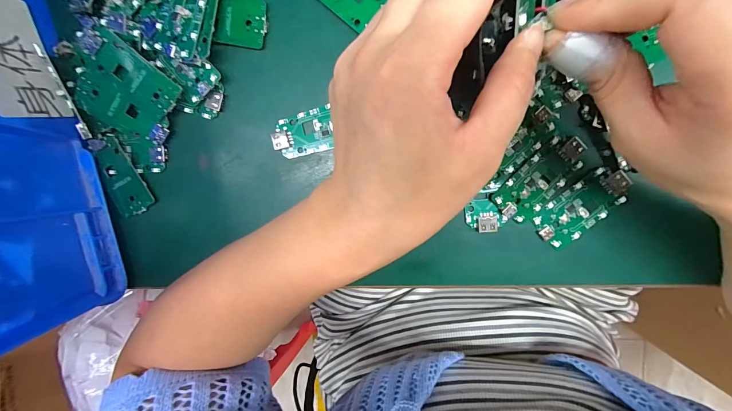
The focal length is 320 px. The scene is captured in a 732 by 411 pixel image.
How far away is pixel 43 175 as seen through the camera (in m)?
0.223

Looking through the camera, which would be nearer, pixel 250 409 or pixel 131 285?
pixel 250 409

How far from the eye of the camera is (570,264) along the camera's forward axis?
0.225 meters

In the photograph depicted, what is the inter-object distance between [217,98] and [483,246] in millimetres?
220

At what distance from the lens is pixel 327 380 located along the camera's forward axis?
0.385 metres

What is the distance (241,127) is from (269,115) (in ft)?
0.078

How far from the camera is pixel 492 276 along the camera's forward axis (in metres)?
0.234

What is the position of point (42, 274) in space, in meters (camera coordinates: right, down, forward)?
(-0.209, 0.045, 0.208)

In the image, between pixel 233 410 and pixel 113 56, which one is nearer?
pixel 233 410

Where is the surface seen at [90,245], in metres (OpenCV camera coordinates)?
(-0.202, 0.029, 0.236)

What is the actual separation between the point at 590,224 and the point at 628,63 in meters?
0.133

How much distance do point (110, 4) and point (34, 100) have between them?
8.6 centimetres

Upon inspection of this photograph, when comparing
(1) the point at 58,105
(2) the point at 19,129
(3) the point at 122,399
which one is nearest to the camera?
(3) the point at 122,399

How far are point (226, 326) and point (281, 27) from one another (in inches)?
7.87

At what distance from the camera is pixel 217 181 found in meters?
0.252

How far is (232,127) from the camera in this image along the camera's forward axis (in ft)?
0.795

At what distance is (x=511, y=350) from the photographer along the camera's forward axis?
0.285 metres

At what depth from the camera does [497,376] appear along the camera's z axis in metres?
0.233

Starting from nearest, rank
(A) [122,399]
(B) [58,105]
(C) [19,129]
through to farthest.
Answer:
(A) [122,399], (C) [19,129], (B) [58,105]

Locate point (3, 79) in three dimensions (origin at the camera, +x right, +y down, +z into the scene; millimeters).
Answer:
(-233, -81, 207)

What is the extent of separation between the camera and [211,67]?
22.6cm

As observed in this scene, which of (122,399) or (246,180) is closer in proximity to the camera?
(122,399)
